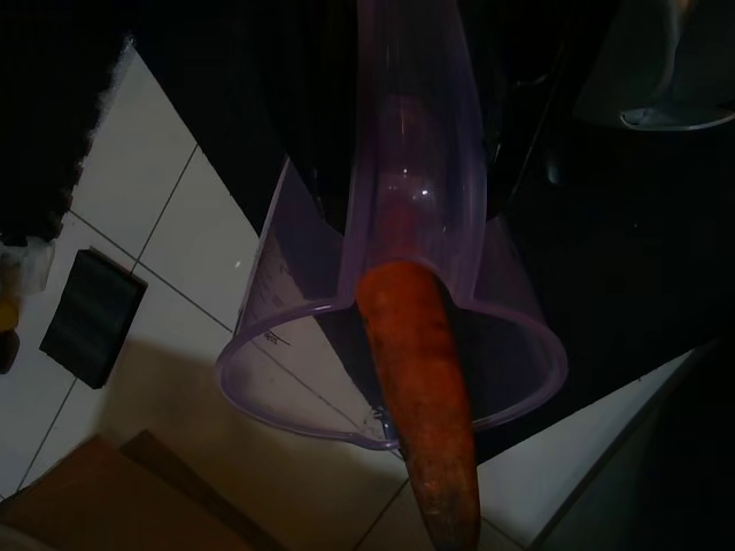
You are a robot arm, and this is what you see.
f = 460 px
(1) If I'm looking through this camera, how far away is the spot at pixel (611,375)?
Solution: About 651 mm
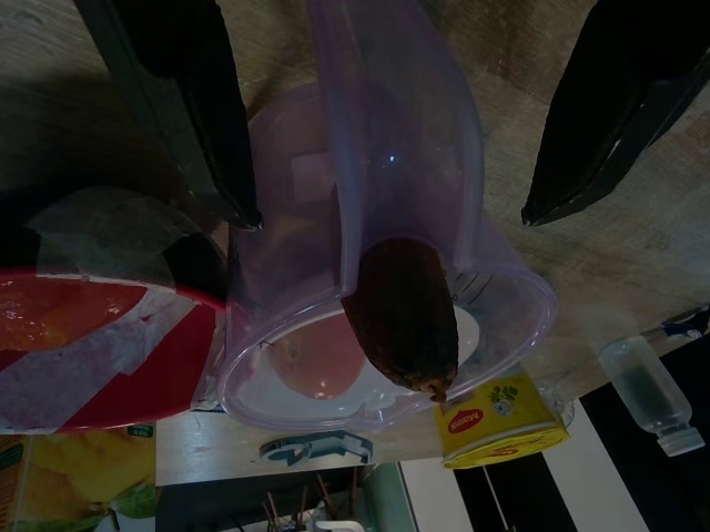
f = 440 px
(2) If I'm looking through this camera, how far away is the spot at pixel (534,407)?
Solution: About 324 mm
